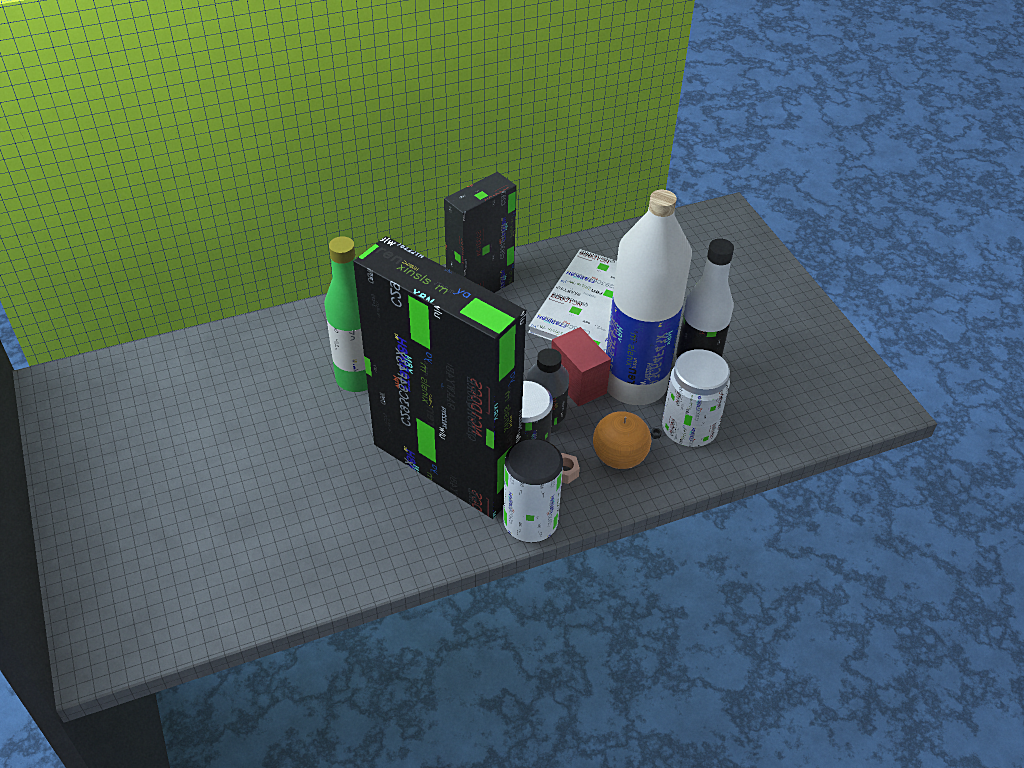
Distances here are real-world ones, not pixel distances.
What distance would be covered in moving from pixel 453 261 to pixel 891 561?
1284mm

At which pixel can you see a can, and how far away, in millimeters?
(532, 490), 1229 millimeters

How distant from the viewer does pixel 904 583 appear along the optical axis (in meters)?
2.26

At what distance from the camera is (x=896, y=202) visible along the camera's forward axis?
10.213 ft

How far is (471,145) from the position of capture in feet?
5.92

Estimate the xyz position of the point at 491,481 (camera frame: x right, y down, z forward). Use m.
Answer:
(-0.024, 0.113, 1.277)

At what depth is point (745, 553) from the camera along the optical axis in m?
2.30

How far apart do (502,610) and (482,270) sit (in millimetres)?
895

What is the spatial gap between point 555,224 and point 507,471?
86.8 cm

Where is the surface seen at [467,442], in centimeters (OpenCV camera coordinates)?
(-5.1, 6.7, 125.7)

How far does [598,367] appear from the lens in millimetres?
1421

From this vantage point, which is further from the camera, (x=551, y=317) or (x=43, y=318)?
(x=43, y=318)

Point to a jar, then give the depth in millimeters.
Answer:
[696, 398], 1342 millimeters

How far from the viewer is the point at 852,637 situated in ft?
7.14

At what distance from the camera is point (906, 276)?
9.519ft

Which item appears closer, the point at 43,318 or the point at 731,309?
the point at 731,309

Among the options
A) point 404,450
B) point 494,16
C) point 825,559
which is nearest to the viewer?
point 404,450

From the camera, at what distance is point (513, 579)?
2.25 m

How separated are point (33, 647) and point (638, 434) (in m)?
0.71
